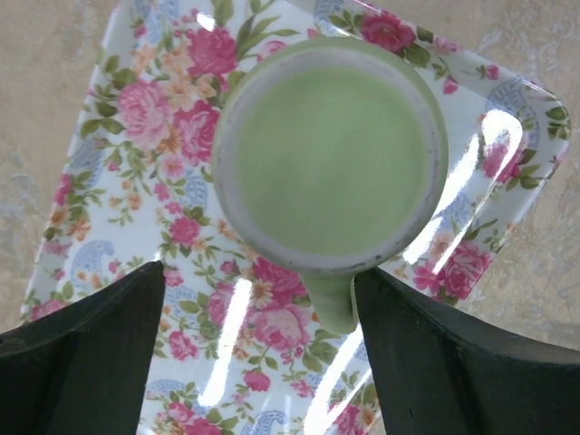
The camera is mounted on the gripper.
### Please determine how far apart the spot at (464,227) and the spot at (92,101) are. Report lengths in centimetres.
Just about 19.7 cm.

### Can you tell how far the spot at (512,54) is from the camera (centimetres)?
I'd estimate 18.3 cm.

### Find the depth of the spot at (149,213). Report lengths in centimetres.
Looks like 21.7 cm.

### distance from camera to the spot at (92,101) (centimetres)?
Roughly 19.5 cm.

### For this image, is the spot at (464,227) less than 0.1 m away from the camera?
no

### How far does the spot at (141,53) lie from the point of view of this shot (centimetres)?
19.9 cm.

